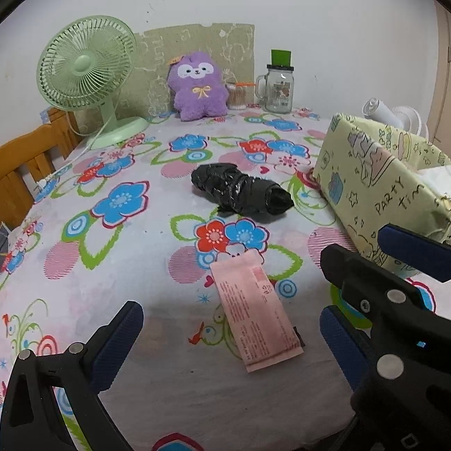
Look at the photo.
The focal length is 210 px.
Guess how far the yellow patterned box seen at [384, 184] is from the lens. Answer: 12.7 centimeters.
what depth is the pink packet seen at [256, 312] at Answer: 14.0 centimeters.
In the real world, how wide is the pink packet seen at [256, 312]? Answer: 3.9 centimeters.
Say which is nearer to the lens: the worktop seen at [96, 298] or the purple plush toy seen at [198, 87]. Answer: The worktop.
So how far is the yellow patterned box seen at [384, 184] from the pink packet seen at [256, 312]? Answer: 13.6 centimeters.
